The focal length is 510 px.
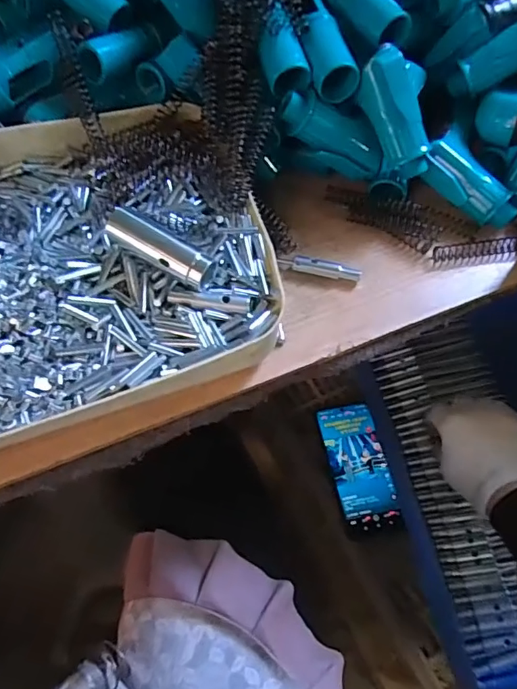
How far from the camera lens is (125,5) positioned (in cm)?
37.5

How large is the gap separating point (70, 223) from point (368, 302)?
0.714ft

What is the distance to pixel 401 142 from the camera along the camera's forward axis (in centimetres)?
36.2

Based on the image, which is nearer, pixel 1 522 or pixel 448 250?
pixel 448 250

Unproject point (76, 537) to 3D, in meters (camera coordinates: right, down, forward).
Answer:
(-0.292, 0.310, 0.814)

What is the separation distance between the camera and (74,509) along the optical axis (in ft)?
2.67

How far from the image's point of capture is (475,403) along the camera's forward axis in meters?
0.51

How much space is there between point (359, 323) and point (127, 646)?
0.34 meters

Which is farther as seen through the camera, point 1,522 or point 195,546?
point 1,522

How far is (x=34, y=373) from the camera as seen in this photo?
0.943ft

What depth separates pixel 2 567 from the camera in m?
0.76

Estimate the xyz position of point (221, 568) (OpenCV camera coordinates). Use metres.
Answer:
(-0.032, 0.191, 0.432)

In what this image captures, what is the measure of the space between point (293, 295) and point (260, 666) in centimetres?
28.6

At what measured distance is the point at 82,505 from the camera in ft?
2.68

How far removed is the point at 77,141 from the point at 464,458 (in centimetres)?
41.7

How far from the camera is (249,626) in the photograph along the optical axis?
15.84 inches

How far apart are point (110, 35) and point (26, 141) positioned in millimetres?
99

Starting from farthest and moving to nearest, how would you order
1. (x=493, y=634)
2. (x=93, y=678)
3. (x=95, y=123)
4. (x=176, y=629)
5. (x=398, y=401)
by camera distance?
(x=398, y=401), (x=493, y=634), (x=176, y=629), (x=95, y=123), (x=93, y=678)

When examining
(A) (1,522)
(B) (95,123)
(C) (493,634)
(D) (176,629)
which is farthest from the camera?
(A) (1,522)

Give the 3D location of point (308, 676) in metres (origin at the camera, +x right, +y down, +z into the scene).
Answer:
(0.039, 0.255, 0.389)

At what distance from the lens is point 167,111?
0.38 meters

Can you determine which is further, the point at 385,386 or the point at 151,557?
the point at 385,386

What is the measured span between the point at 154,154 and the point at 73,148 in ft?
0.23
